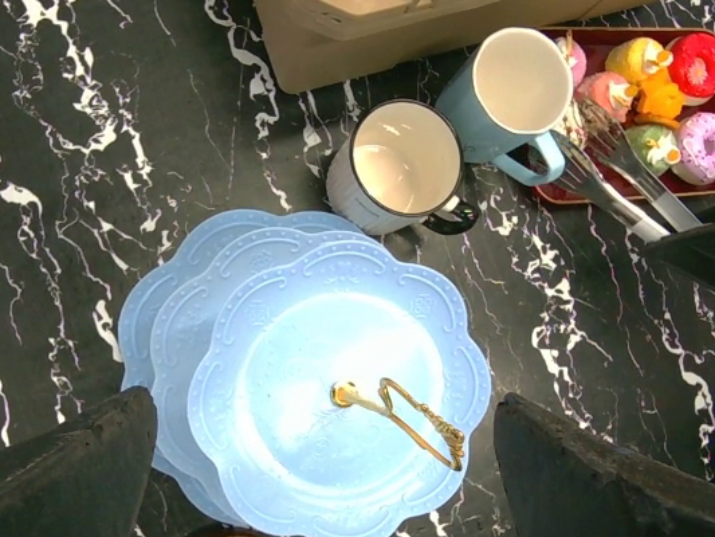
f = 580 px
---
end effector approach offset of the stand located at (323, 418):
74 mm
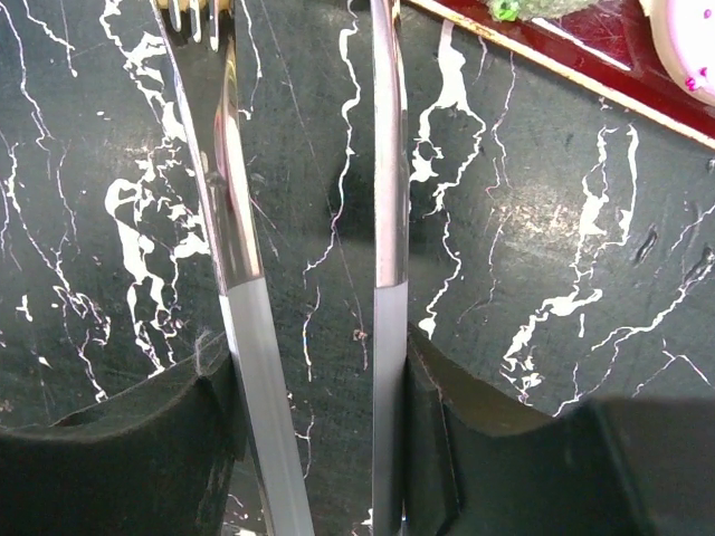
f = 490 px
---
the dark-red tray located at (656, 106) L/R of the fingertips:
Right
